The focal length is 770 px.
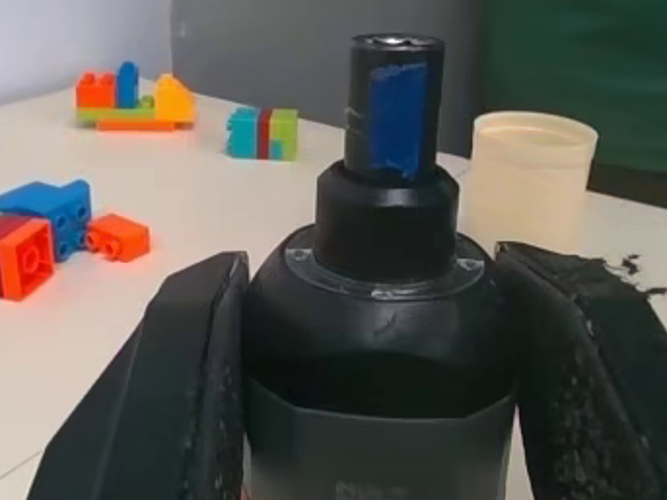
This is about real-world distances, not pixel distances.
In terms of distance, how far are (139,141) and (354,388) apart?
0.591 m

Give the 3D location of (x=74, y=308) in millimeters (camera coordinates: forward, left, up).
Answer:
(384, 129, -29)

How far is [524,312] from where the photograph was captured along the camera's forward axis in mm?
92

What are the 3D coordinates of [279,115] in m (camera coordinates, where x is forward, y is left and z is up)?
(0.619, 0.044, 0.109)

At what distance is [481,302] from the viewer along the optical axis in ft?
0.294

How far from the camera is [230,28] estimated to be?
0.863m

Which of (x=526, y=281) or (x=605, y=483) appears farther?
(x=526, y=281)

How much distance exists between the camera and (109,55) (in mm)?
837

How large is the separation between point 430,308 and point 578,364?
1.8 centimetres

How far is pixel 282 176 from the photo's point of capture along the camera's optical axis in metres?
0.576

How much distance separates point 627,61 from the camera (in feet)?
1.942

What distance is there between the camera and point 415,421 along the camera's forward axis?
8.6cm

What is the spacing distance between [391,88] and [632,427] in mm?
41

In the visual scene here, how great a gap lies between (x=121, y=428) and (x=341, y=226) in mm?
34

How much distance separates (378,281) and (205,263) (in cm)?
2.1

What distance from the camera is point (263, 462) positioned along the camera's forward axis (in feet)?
0.312

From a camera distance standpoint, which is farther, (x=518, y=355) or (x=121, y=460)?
(x=518, y=355)

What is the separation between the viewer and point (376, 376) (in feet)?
0.278

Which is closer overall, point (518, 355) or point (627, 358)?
point (627, 358)

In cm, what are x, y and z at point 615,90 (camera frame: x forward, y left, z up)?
(60.4, -22.1, 12.6)

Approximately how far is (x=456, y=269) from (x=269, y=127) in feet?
1.727
